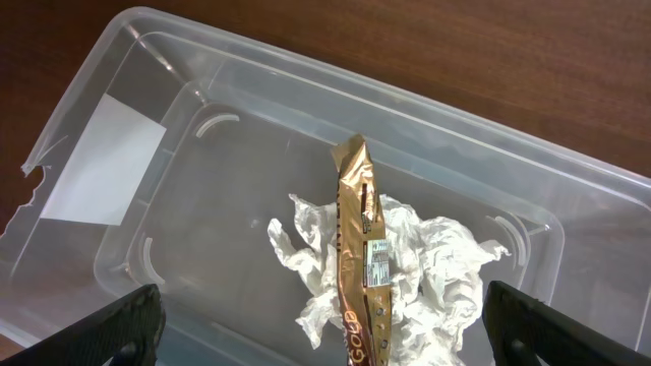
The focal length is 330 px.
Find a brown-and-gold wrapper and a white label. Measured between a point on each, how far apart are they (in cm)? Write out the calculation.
Brown-and-gold wrapper: at (362, 255), depth: about 21.0 cm
White label: at (378, 278), depth: about 21.4 cm
Offset across the image: about 1.9 cm
Depth offset = 21.4 - 21.0 = 0.4 cm
Straight-line distance = sqrt(offset across the image^2 + depth offset^2) = sqrt(1.9^2 + 0.4^2) = 1.9 cm
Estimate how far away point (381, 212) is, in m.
0.223
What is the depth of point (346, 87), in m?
0.186
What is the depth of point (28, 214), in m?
0.181
